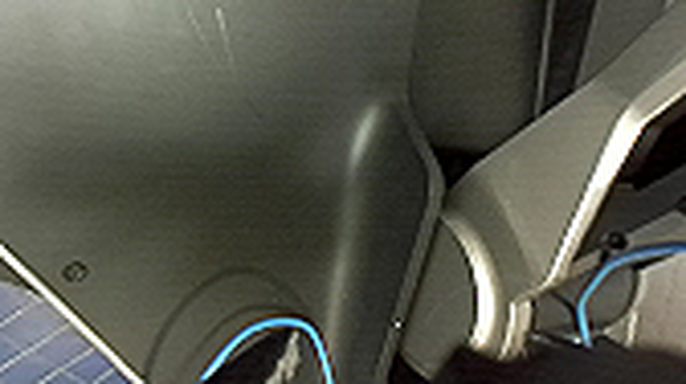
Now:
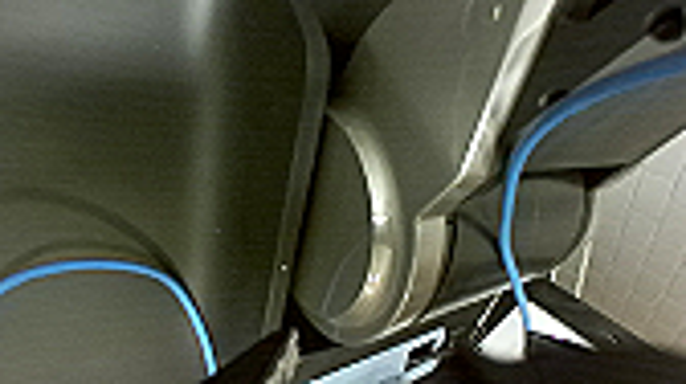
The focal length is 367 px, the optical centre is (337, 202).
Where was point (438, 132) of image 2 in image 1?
[530, 247]
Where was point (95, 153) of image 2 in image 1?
[280, 244]
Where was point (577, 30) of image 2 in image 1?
[629, 191]
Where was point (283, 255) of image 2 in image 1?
[400, 314]
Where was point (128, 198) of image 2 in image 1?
[294, 273]
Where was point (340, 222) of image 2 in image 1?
[449, 297]
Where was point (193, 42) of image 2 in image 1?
[351, 166]
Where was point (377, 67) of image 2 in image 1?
[480, 192]
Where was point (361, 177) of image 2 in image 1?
[468, 268]
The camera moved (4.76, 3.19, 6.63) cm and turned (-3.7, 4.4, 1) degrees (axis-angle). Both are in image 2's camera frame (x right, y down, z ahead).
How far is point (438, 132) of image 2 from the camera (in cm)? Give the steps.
In image 1: (530, 247)
Lens distortion: small
Corrected for the turn = (530, 247) rotated by (3.7, -4.4, -1) degrees = (495, 219)
Disparity in y = 219 - 132 = 87 px
Pixels from centre = 219 - 202 = 17 px
Depth = (focal length × move down - pixels from centre × move ahead) / disparity = (367 × 3.19 - 17 × 6.63) / 87 = (1170.73 - 112.71) / 87 = 1058.02 / 87 = 12.2 cm
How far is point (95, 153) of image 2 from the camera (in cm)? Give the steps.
In image 1: (280, 244)
Lens distortion: small
Corrected for the turn = (280, 244) rotated by (3.7, -4.4, -1) degrees = (252, 222)
Disparity in x = 252 - 95 = 157 px
Pixels from centre = 252 - 337 = -85 px
Depth = (focal length × move right - pixels from centre × move ahead) / disparity = (367 × 4.76 - (-85) × 6.63) / 157 = (1746.92 - (-563.55)) / 157 = 2310.47 / 157 = 14.7 cm
